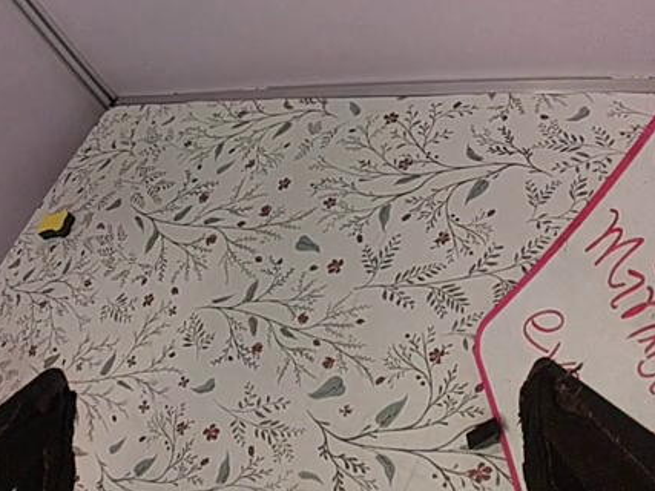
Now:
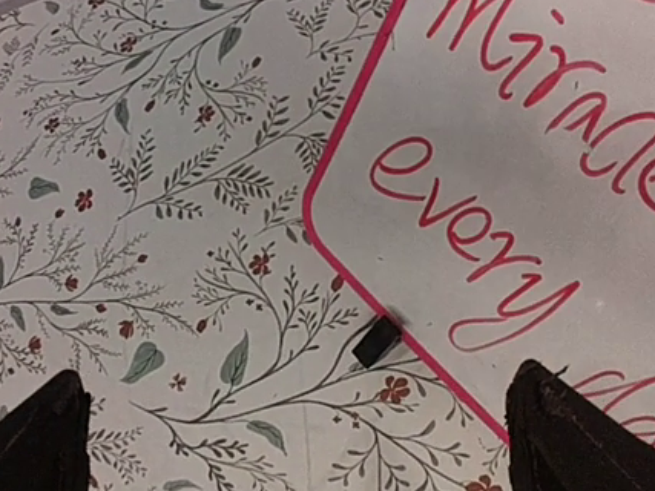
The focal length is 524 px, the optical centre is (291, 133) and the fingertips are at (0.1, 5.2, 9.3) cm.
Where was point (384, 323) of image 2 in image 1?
[492, 423]
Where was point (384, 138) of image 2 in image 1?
[540, 304]
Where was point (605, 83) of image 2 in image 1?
out of view
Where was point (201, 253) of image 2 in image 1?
[401, 333]
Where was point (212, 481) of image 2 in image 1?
[333, 482]
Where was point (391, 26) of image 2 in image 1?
[568, 235]
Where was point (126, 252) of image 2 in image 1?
[351, 312]
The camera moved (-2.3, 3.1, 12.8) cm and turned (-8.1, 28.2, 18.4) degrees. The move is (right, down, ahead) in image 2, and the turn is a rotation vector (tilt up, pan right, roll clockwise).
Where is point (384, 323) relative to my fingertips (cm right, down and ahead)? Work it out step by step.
Same point in image 1: (492, 423)
Lens distortion: too large to triangulate
Depth by eye ~ 23.7 cm
Right of the camera ~ 4.5 cm
Down from the camera ~ 9.1 cm
From the fingertips = (right, down, depth) - fingertips = (4.5, 9.1, 23.7) - (0.1, 5.2, 9.3) = (4.4, 3.9, 14.4) cm
Between the fingers? no
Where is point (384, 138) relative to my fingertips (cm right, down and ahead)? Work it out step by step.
Same point in image 1: (540, 304)
Lens distortion: too large to triangulate
Depth by eye ~ 23.3 cm
Right of the camera = (x - centre x) * depth / focal length = (384 - 291) * 23.3 / 524 = 4.1 cm
Down from the camera = (y - centre y) * depth / focal length = (138 - 133) * 23.3 / 524 = 0.2 cm
From the fingertips = (right, down, depth) - fingertips = (4.1, 0.2, 23.3) - (0.1, 5.2, 9.3) = (4.0, -5.0, 14.0) cm
Between the fingers? no
